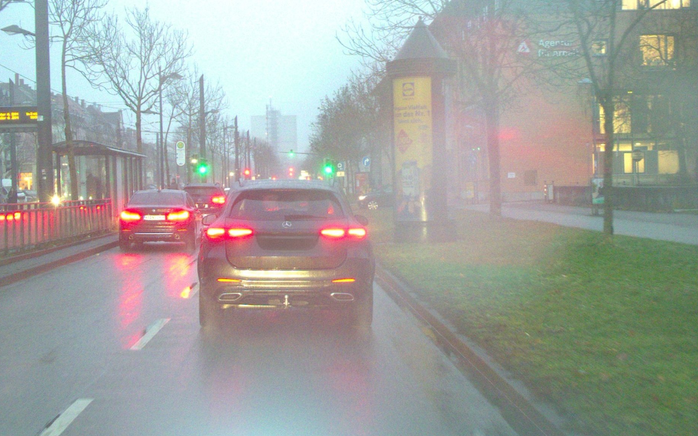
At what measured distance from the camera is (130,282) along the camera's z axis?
12710mm

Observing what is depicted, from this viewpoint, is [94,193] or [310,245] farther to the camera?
[94,193]

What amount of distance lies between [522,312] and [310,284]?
8.34 feet

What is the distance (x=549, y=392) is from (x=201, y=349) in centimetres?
479

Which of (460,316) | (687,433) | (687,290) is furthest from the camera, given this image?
(687,290)

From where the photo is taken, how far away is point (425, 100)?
30.6 m

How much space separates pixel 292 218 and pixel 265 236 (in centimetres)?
33

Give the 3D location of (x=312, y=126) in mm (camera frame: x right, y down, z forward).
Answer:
(-359, -901, 12918)

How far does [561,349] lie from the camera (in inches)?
422

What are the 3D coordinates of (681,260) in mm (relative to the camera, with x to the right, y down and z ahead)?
(5169, 651, 20192)

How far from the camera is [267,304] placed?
1300cm

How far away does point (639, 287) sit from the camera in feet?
54.8

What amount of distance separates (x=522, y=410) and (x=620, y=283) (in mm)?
8634

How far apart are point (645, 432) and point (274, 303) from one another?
6.12 metres

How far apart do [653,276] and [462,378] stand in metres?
6.21

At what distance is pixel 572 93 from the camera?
3027 inches

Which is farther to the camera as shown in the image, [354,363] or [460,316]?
[460,316]

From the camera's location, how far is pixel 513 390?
918cm

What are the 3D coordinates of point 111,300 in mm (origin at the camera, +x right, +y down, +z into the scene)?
(-2333, 806, 12754)

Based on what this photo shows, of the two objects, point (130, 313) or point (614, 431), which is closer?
point (614, 431)

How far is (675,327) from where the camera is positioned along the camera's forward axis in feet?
39.2

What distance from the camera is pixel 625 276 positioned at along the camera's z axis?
59.8ft

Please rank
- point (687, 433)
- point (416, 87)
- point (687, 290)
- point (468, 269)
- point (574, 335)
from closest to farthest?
point (687, 433), point (574, 335), point (687, 290), point (468, 269), point (416, 87)
